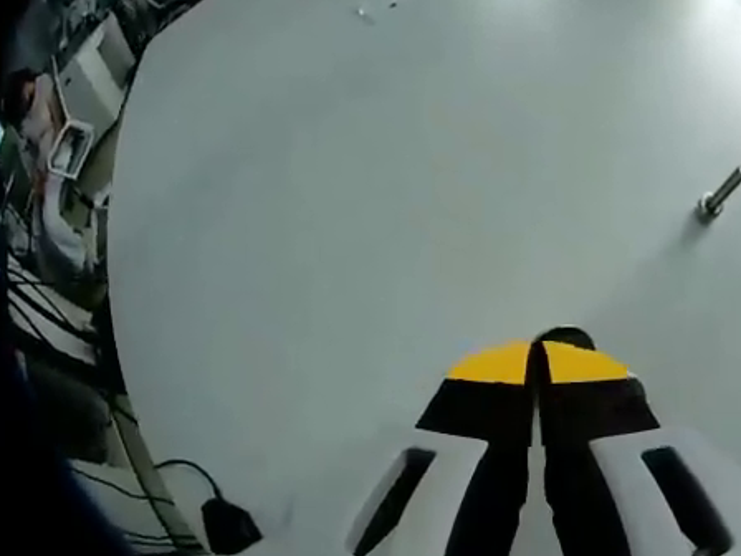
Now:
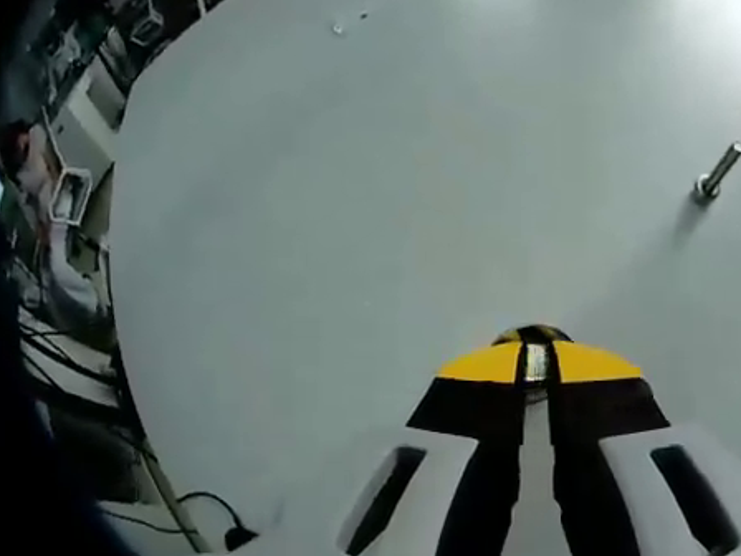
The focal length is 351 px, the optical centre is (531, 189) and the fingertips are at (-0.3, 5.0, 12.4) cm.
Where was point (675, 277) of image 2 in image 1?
[675, 289]
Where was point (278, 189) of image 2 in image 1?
[292, 170]
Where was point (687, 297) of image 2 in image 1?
[684, 307]
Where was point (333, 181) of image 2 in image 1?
[349, 167]
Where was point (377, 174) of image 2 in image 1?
[395, 165]
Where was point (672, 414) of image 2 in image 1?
[663, 416]
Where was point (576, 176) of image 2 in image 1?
[589, 185]
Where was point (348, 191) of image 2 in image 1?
[364, 178]
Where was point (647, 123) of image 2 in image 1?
[659, 140]
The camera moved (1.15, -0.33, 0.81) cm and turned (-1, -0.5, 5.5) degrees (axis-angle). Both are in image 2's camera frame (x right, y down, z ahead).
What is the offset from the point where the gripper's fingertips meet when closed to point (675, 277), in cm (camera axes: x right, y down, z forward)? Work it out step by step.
Match in image 1: (675, 289)
Lens distortion: too large to triangulate
Depth: about 20.9 cm
Right of the camera: about 9.3 cm
Down from the camera: about 5.7 cm
Offset = (right, down, depth) - fingertips = (9.3, 5.7, 20.9) - (-0.3, 5.0, 12.4) = (9.6, 0.7, 8.5) cm
Is that point where the fingertips would close? no
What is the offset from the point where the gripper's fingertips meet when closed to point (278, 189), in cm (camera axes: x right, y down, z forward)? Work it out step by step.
Match in image 1: (292, 170)
Lens distortion: too large to triangulate
Depth: about 23.8 cm
Right of the camera: about -21.2 cm
Down from the camera: about 0.0 cm
Offset = (right, down, depth) - fingertips = (-21.2, 0.0, 23.8) - (-0.3, 5.0, 12.4) = (-20.9, -5.0, 11.4) cm
Is that point where the fingertips would close? no
